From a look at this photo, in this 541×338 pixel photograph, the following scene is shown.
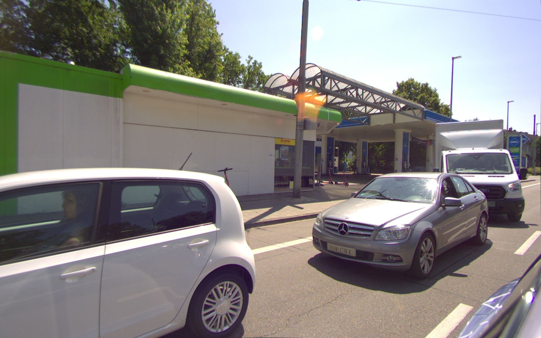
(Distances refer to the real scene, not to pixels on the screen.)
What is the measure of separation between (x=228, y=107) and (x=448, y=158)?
7918 millimetres

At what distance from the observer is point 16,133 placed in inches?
265

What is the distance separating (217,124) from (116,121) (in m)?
3.42

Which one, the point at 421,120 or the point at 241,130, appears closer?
the point at 241,130

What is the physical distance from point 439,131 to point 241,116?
7942 mm

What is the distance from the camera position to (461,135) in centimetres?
1037

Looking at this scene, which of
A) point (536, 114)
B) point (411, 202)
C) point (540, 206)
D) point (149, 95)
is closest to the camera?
point (411, 202)

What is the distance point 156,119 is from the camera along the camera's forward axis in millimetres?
9022

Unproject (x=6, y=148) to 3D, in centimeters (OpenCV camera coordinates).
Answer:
(-615, -38, 662)

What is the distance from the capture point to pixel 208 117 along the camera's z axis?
33.5ft

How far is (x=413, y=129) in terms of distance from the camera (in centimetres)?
2783

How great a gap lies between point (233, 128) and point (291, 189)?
167 inches

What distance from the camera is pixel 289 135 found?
12.8 meters

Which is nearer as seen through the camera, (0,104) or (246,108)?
(0,104)

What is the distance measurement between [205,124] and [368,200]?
6.91 meters

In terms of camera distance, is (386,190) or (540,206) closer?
(386,190)

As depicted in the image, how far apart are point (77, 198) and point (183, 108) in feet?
26.0

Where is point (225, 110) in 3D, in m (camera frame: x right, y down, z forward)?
(-1.58, -2.03, 10.65)

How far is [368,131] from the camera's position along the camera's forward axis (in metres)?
29.5

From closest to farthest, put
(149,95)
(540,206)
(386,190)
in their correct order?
(386,190) → (149,95) → (540,206)

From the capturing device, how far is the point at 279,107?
1084 cm

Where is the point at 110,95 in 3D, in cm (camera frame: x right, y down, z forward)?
(-447, -193, 799)

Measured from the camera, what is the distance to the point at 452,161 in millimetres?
10013
